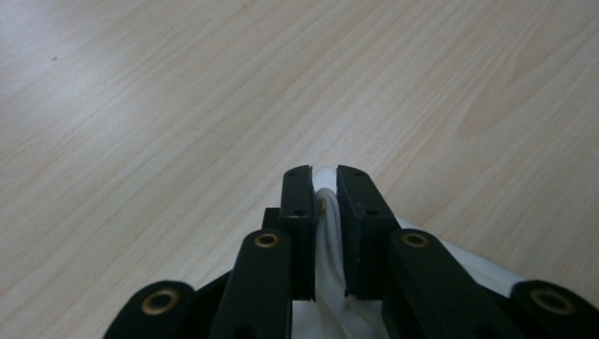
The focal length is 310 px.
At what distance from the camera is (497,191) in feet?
0.490

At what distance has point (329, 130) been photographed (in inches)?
6.66

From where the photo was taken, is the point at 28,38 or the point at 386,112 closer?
the point at 386,112

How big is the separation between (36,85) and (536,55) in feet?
1.021

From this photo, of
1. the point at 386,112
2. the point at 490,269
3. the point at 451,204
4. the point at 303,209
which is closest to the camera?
the point at 303,209

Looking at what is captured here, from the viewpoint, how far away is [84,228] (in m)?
0.156

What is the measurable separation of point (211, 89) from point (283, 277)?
0.152 m

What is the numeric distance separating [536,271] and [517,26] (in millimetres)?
150

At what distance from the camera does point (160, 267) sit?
5.76 inches

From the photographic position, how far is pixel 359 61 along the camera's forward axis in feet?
0.614

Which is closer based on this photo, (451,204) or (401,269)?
(401,269)

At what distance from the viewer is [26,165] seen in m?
0.173

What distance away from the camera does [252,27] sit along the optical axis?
0.670 ft

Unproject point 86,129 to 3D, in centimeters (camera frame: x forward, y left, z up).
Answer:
(18.0, 12.6, 2.4)

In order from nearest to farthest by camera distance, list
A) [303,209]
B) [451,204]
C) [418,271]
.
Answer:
[418,271], [303,209], [451,204]

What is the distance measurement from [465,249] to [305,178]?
92 millimetres

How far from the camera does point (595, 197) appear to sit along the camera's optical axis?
14.5cm

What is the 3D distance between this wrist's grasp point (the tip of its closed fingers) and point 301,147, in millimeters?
57

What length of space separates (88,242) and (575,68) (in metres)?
0.283

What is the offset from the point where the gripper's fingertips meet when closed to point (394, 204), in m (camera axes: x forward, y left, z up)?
(0.037, -0.037, -0.009)

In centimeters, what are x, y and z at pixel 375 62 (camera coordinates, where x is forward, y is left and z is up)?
(18.6, -4.6, 6.5)

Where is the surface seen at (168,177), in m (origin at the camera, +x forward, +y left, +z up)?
(0.165, 0.070, -0.004)

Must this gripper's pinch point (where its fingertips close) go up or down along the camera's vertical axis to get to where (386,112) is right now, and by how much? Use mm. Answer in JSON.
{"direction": "up", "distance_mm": 40}

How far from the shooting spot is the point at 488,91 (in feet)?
0.567

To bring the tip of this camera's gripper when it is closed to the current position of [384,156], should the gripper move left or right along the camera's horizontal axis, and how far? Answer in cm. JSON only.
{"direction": "right", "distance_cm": 3.5}

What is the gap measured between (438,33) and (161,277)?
21.1 centimetres
